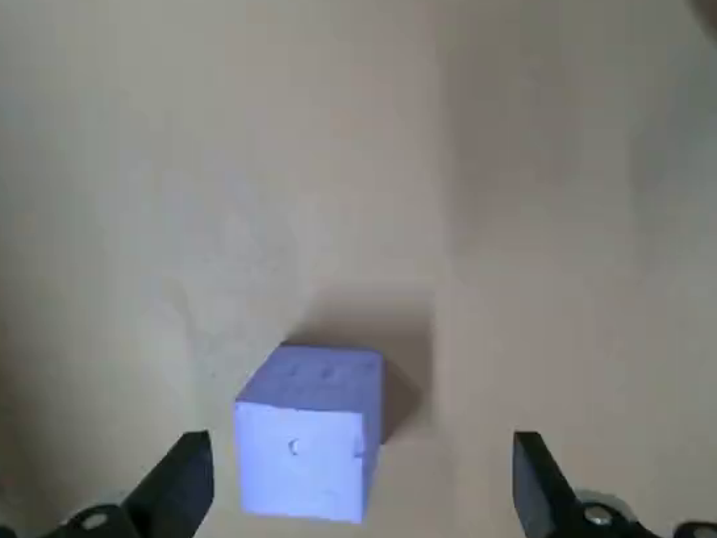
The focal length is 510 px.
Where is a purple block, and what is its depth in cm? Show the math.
Position in the image: (309, 407)
Edge pixels: (302, 516), (312, 347)
Apparent span = sqrt((312 - 302)**2 + (516 - 347)**2) = 169 px
Physical span ~ 8.0 cm
Distance = focal length * physical span / apparent span = 510 * 8.0 / 169 = 24.1 cm
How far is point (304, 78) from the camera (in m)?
0.243
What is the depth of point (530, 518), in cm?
12.3
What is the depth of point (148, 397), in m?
0.299
